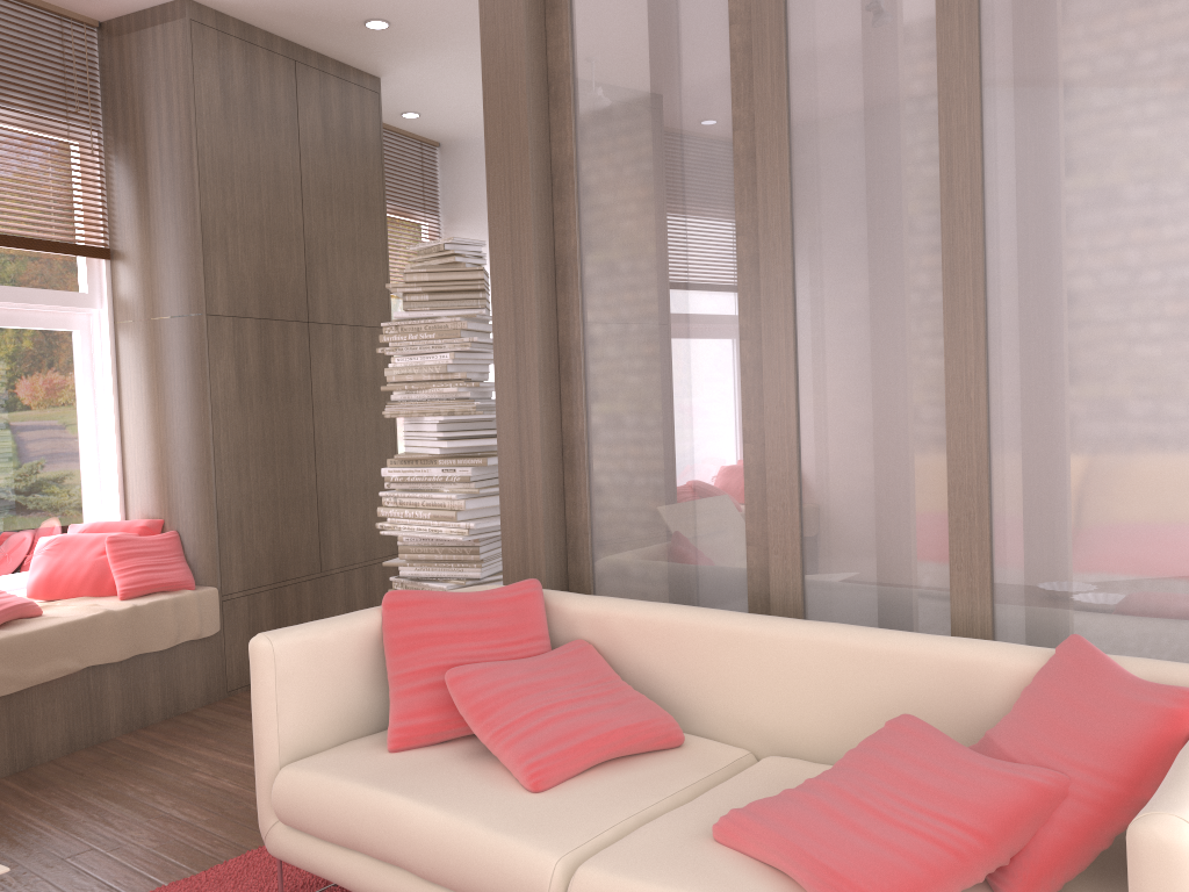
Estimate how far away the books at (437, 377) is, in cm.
468.0
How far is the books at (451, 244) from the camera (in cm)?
463.8
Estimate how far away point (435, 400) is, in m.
4.689
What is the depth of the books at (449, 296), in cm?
467.2
